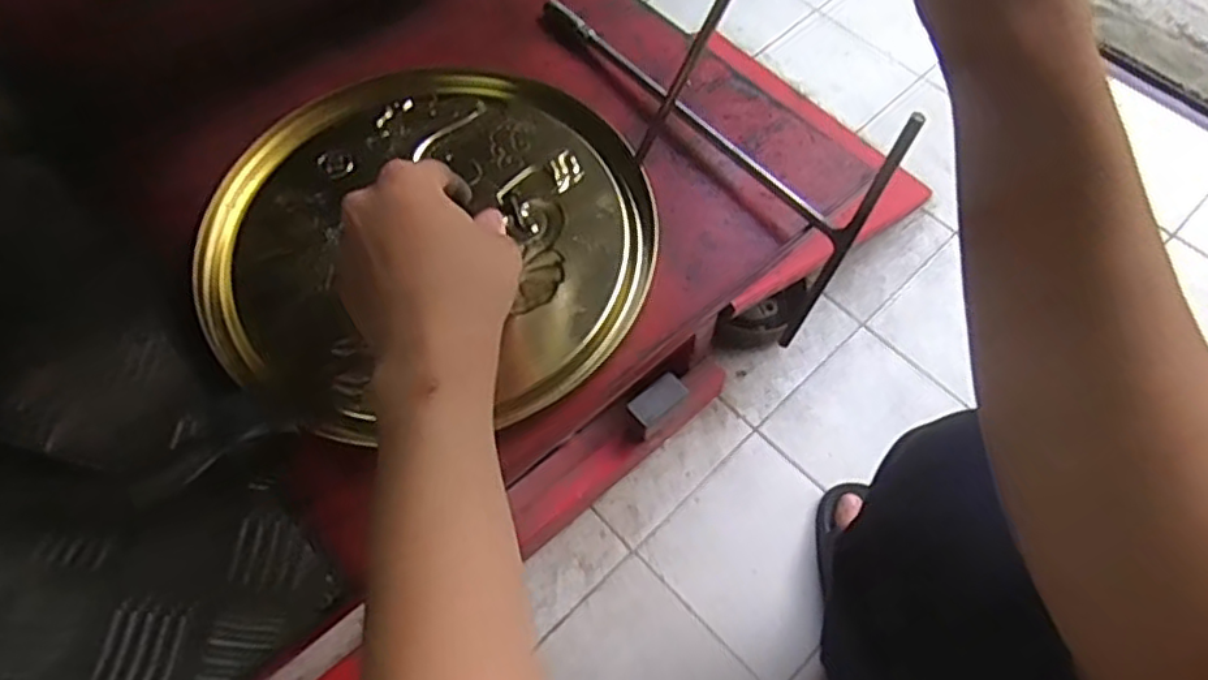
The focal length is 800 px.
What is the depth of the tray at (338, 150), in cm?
47.7
